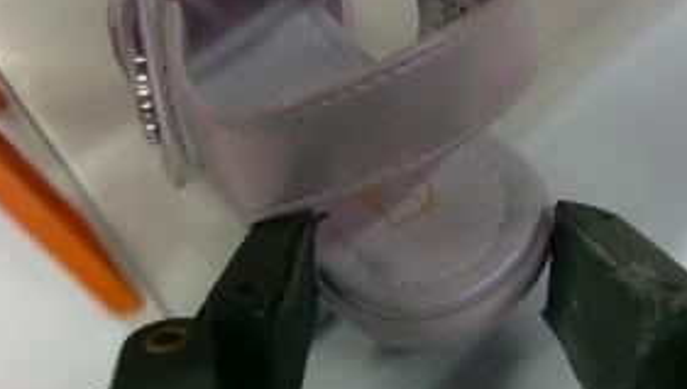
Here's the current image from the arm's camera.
point-to-point distance the sandal @ (x=363, y=140)–the surface at (x=653, y=118) ... 11 cm.
distance camera to the surface at (x=475, y=192) ... 10 cm.
real distance the surface at (x=304, y=182) to the surface at (x=475, y=192) ... 3 cm.
viewer distance to the surface at (x=575, y=1) ... 17 cm.
